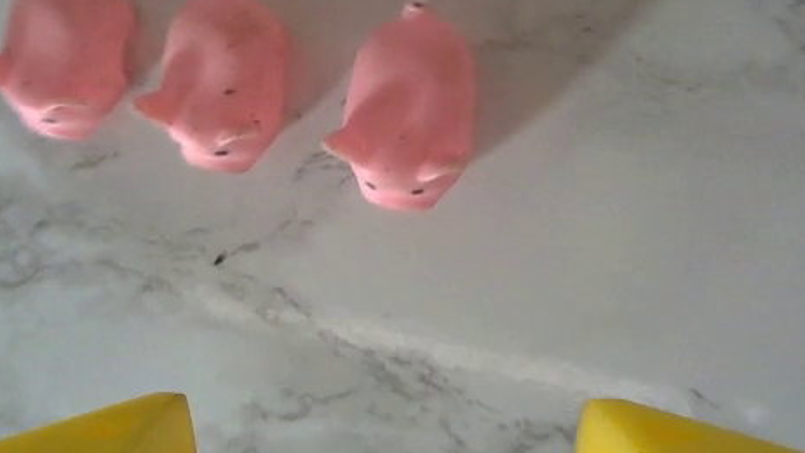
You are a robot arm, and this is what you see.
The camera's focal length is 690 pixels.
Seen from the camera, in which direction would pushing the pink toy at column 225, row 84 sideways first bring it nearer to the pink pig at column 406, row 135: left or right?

right

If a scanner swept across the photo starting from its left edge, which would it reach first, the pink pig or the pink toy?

the pink toy

